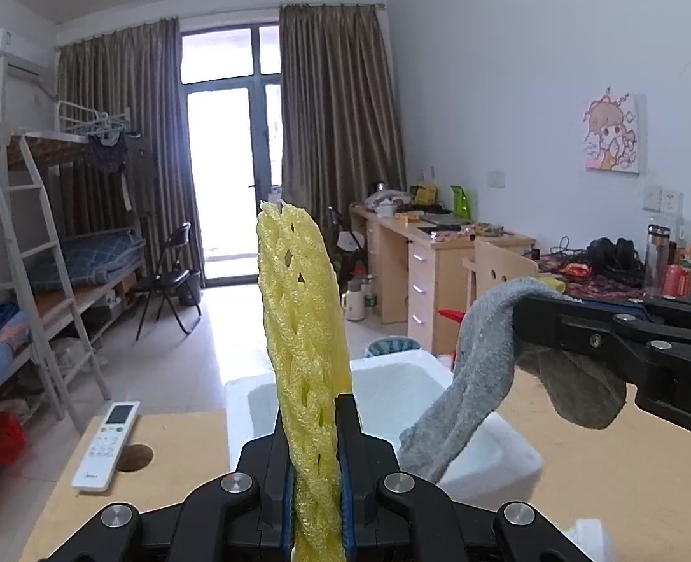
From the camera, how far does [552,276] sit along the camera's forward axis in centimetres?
106.9

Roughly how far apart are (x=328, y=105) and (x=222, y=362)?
8.025 ft

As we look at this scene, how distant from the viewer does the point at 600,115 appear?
1182mm

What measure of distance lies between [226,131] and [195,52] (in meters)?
0.91

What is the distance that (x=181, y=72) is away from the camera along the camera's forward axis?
3.09 meters

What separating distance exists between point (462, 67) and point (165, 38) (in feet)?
8.76

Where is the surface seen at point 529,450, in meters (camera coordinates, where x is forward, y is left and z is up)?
(0.200, -0.111, -0.099)

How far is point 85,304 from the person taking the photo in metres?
2.06

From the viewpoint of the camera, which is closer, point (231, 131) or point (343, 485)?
point (343, 485)

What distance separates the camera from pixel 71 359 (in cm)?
174.7

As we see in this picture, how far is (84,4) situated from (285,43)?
2.09 m

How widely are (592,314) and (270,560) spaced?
0.13 m

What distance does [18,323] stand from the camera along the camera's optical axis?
126.3 cm

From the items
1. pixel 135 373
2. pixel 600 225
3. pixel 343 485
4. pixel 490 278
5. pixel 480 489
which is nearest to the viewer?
pixel 343 485

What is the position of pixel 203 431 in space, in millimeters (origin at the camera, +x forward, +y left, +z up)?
(467, 186, -198)

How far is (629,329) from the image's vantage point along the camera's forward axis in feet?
0.34

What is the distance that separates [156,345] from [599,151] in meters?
2.72

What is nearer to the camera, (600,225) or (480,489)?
(480,489)

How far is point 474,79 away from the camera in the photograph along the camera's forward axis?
2062 millimetres

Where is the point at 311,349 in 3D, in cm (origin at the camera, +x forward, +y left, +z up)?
(9.1, 0.8, -1.6)

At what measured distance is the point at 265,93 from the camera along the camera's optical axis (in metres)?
3.36

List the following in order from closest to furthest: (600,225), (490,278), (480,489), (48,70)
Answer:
(480,489)
(490,278)
(600,225)
(48,70)
